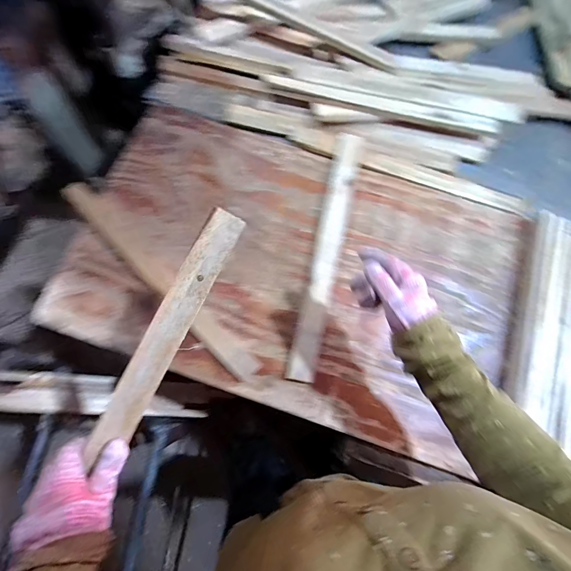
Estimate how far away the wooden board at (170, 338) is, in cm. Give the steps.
Edges: (231, 214), (90, 472)
True size ≈ 33.0 cm
Size in pixels = √((231 - 90)² + (472 - 214)²) = 294 px
Focal length ≈ 330 px
Distance from the camera = focal length · true size / size in pixels = 330 · 33.0 / 294 = 37.0 cm
